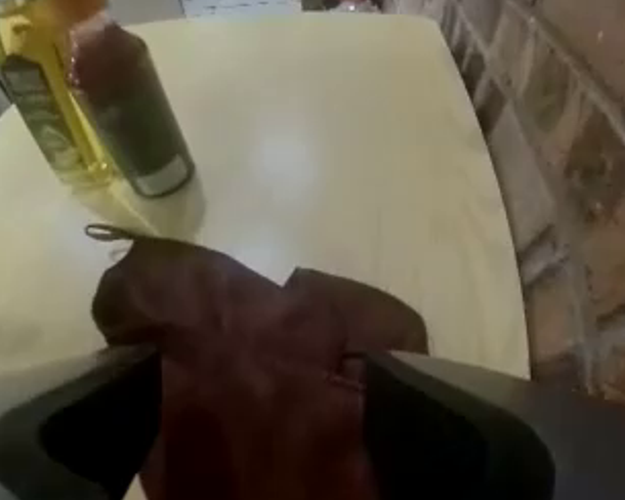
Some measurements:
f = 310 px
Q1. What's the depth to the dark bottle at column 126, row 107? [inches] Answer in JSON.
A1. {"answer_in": 5.8}

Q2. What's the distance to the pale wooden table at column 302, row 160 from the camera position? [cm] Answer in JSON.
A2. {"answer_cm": 23.1}

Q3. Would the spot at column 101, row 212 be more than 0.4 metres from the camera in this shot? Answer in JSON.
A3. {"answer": false}

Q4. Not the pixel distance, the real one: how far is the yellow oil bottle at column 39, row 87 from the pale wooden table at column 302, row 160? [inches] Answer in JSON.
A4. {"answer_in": 7.5}

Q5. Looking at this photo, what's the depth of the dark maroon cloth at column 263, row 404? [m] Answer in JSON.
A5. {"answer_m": 0.150}

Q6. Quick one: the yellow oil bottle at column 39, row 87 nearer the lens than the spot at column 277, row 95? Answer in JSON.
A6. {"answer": true}

